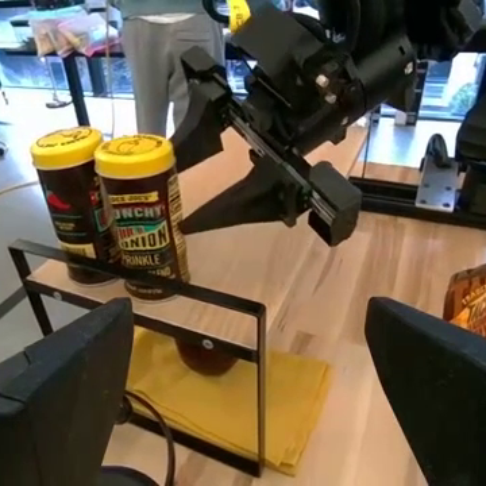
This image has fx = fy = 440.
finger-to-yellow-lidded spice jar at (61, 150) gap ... 20.8 centimeters.
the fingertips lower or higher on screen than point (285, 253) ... Lower.
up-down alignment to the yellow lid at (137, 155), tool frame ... 1.9 centimeters up.
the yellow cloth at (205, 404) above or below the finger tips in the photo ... Below.
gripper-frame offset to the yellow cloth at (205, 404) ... 0.8 centimeters left / 21.8 centimeters down / 23.3 centimeters forward.
